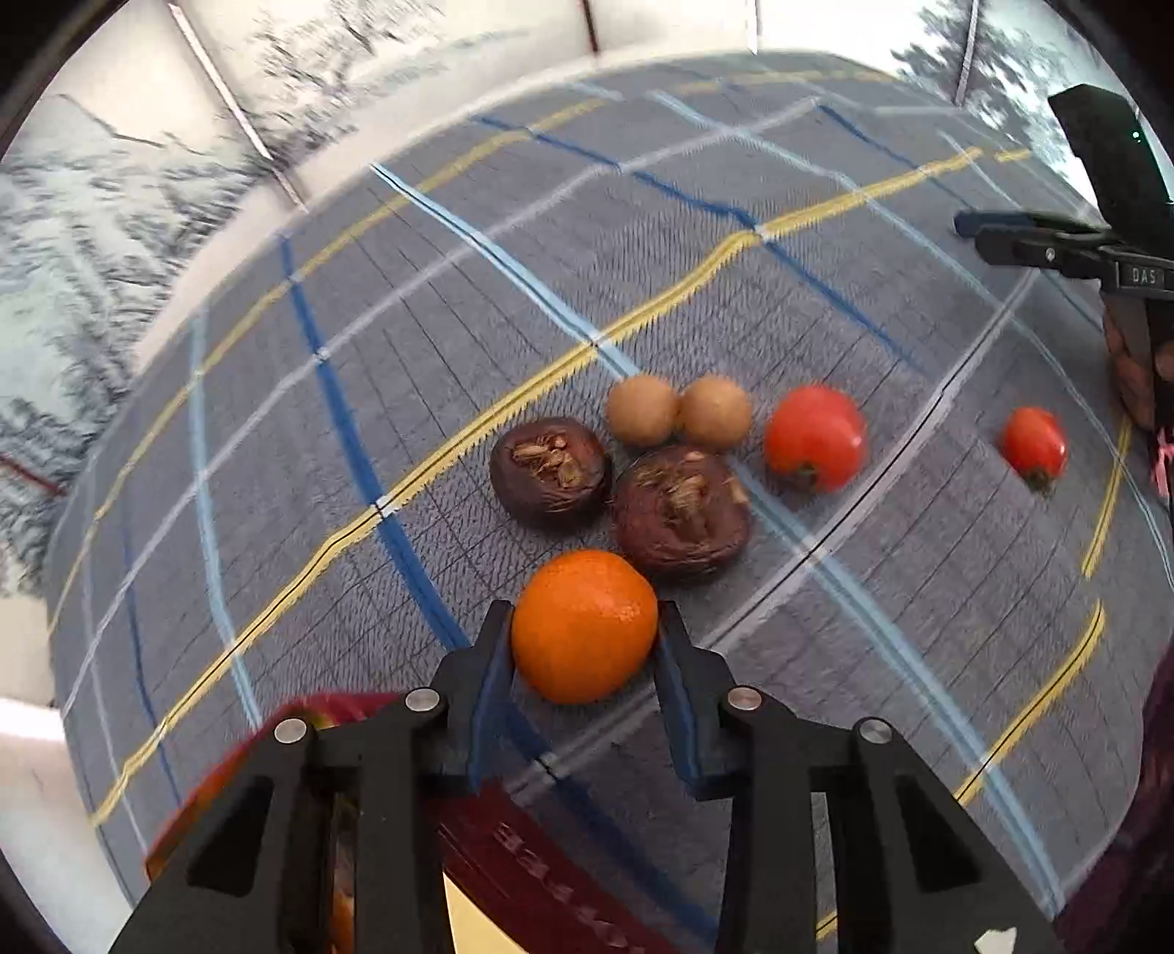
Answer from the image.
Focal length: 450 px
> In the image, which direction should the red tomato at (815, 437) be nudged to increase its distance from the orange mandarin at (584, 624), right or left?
right
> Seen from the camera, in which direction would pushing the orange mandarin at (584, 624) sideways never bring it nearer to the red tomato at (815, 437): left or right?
left
